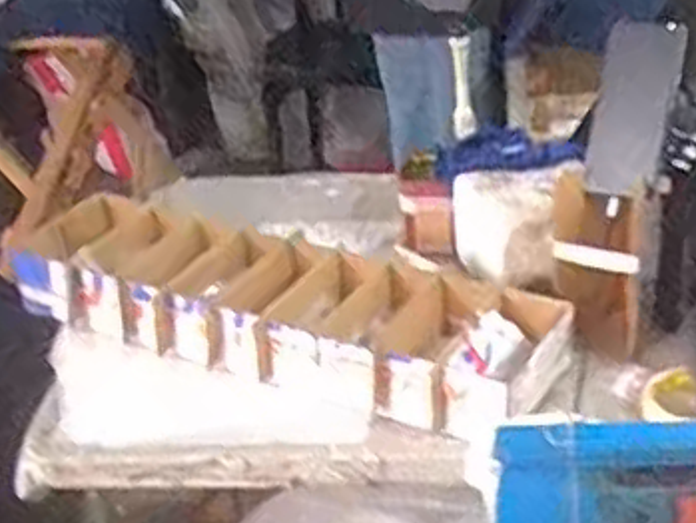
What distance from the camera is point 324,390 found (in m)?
1.186

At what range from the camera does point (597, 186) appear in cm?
117.9

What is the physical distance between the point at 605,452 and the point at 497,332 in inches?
16.31

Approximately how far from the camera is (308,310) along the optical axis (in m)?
1.234

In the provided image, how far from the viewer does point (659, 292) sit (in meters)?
1.203

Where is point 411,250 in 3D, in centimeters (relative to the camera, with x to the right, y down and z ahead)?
(8.0, -1.2, 141.9)

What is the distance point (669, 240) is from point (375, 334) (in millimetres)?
324

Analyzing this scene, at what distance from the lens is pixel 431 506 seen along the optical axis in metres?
1.460

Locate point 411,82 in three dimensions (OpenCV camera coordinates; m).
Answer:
(0.127, -0.339, 2.257)

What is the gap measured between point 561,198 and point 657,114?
0.136 metres

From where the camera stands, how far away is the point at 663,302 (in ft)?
3.959

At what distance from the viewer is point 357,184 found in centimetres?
165.8

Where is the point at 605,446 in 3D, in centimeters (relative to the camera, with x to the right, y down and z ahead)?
(18.2, 13.0, 79.5)

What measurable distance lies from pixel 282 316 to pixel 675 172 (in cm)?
43.1

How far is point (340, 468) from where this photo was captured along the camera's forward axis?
1.139 metres

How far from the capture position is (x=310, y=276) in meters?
1.293
